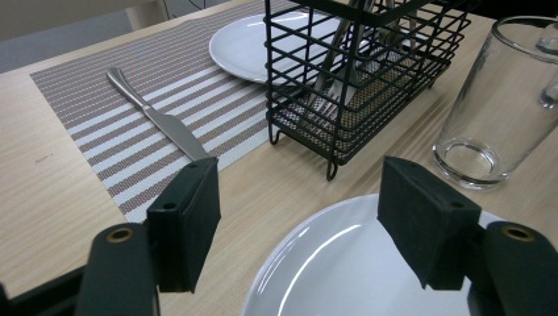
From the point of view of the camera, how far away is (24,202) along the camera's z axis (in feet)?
0.725

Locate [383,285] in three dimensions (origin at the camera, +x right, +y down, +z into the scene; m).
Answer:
(0.063, 0.076, 0.171)

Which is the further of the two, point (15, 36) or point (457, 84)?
point (15, 36)

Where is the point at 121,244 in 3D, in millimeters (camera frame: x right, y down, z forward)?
(-34, 19, 62)

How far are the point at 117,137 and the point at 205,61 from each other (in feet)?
0.515

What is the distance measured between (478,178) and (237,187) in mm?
186

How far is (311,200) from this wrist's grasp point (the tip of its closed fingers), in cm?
10.9

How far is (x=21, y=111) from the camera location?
0.302m

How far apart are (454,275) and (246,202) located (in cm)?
16.2

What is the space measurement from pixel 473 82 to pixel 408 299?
0.144m

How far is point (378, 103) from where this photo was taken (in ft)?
0.960

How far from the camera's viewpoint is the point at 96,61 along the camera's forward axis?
1.237 feet

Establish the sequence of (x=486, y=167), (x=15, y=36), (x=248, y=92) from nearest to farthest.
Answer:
(x=486, y=167)
(x=248, y=92)
(x=15, y=36)

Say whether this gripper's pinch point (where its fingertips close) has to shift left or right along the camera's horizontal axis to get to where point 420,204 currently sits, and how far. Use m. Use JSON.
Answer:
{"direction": "right", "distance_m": 0.029}

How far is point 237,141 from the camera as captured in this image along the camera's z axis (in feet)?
0.868

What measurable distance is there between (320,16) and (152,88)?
10.57 inches

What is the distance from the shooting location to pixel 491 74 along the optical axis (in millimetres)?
171

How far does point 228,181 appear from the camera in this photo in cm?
23.3

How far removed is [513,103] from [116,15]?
2500 millimetres

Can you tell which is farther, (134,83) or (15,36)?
(15,36)

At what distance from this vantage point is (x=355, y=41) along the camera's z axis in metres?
0.143

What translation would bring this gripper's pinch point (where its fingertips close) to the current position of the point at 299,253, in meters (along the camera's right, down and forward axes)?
(0.003, 0.050, 0.058)

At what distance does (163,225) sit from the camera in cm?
6.8

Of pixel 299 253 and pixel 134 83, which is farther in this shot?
pixel 134 83

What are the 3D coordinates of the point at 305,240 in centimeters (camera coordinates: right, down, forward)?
(1.7, 5.0, 17.6)

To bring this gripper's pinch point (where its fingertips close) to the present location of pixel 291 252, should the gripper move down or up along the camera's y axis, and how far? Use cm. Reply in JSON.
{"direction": "down", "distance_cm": 4.8}

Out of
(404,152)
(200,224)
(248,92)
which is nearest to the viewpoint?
(200,224)
